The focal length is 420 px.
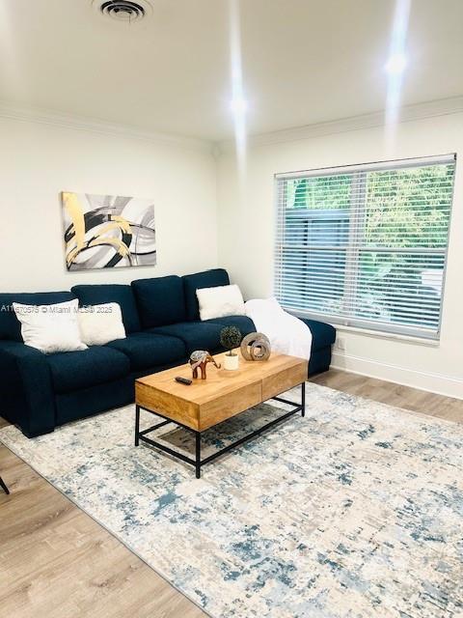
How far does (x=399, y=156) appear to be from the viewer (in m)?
3.83

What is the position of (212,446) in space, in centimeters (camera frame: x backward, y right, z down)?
(-283, -13, 93)

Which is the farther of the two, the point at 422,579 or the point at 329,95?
the point at 329,95

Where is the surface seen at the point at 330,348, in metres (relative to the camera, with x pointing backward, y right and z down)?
(-4.47, 1.05, 0.41)

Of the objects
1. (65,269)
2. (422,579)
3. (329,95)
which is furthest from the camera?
(65,269)

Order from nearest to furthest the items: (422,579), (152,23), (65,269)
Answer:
(422,579) → (152,23) → (65,269)

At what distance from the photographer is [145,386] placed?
2725 millimetres

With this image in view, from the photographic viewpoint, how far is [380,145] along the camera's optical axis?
155 inches

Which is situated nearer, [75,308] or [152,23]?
[152,23]

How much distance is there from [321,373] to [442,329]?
1233 mm

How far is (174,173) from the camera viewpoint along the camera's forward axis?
4.88 metres

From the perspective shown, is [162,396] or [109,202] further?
[109,202]

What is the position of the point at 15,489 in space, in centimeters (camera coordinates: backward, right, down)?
(-240, -123, 102)

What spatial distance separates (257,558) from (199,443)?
0.71m

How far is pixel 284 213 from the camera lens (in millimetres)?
4859

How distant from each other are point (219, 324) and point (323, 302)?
1199 millimetres

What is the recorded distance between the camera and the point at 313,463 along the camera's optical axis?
2.65 meters

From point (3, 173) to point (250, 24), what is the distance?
249 cm

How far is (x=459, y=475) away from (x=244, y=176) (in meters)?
3.84

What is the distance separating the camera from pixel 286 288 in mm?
4965

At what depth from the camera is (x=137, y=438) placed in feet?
9.40

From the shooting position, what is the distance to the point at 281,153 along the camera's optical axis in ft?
15.4

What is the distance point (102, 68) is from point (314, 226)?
104 inches
